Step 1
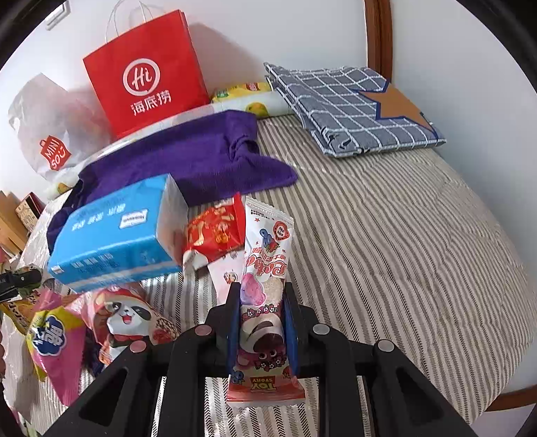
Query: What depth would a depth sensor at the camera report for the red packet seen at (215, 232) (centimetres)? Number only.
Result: 15.7
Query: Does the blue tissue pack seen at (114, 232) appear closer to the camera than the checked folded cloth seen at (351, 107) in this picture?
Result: Yes
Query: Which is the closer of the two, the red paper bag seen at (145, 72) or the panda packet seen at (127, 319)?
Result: panda packet
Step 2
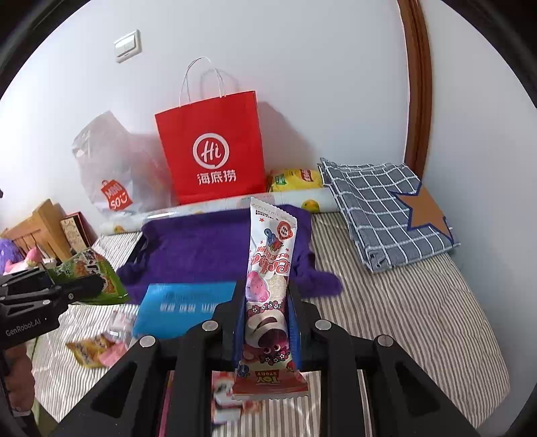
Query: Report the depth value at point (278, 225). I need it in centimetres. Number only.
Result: 11.6
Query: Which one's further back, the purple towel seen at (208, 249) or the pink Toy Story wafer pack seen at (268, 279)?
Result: purple towel
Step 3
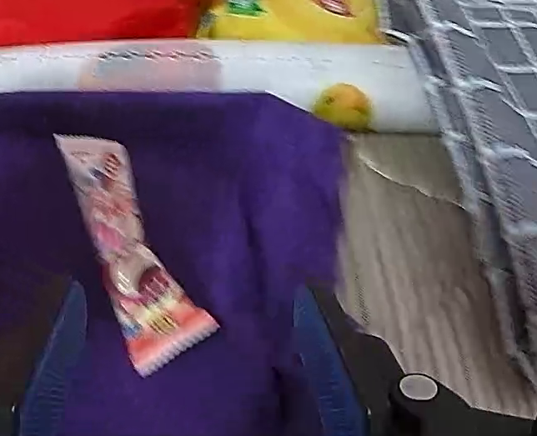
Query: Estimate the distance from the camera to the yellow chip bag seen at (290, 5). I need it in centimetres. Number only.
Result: 35.3
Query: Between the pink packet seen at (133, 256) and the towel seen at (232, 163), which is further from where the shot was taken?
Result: towel
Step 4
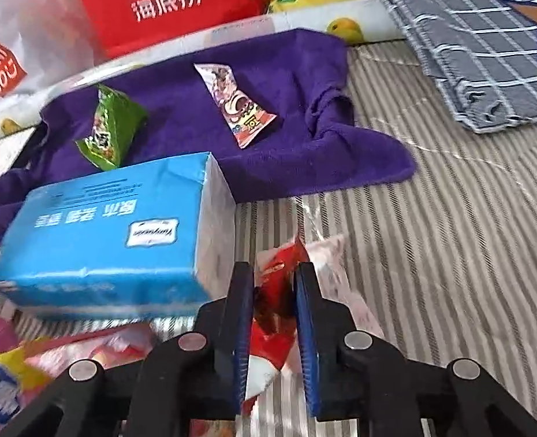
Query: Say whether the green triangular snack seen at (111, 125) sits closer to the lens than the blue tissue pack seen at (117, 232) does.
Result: No
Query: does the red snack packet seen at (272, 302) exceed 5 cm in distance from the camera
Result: Yes
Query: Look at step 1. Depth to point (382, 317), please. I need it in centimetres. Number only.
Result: 13.2
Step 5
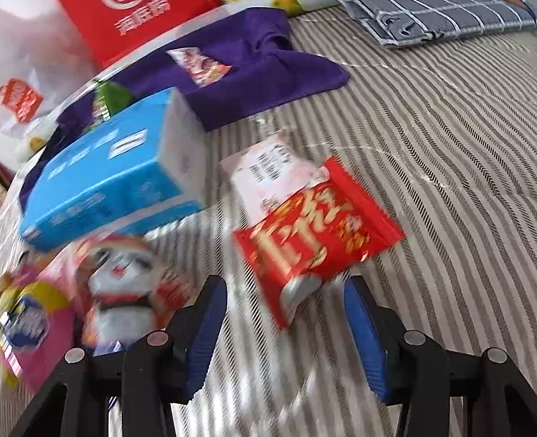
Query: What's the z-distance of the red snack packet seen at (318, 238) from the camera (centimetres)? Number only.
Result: 11.8
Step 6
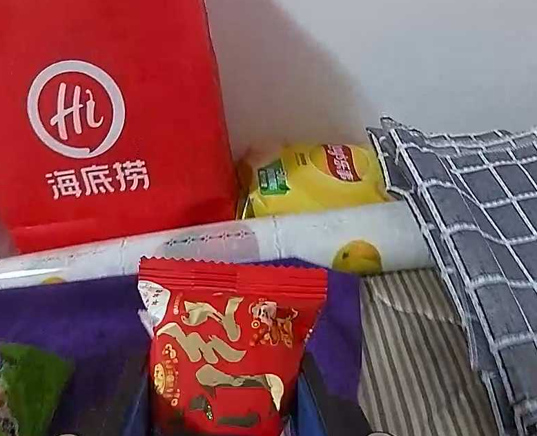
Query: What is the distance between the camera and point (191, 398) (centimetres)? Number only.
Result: 9.4
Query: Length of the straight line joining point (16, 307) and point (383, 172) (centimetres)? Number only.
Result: 36.3
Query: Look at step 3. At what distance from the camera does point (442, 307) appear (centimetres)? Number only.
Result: 25.8
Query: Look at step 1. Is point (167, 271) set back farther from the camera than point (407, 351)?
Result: Yes
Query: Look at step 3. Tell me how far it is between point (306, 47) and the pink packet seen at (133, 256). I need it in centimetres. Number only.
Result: 18.0
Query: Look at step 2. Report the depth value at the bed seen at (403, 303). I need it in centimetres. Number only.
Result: 25.6
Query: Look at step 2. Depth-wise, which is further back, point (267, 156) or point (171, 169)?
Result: point (267, 156)
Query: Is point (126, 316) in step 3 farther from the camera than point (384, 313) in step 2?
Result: No
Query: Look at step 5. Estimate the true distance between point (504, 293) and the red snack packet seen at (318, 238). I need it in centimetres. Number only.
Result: 9.5
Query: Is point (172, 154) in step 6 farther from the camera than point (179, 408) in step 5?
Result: Yes
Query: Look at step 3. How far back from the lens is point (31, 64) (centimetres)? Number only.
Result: 27.4
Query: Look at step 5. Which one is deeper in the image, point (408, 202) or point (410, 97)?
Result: point (410, 97)
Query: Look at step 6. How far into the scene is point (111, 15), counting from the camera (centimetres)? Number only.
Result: 26.2
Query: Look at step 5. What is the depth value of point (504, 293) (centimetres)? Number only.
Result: 10.1
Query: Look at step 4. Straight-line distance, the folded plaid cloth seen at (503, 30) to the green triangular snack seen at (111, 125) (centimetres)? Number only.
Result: 41.3
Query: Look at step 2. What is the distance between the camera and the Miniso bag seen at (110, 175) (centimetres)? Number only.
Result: 39.1
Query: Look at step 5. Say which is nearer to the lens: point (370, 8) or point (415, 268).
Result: point (415, 268)
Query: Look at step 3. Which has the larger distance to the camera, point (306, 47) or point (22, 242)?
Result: point (306, 47)
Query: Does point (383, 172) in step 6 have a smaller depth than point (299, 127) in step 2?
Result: Yes
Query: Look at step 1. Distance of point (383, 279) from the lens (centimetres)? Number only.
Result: 15.3
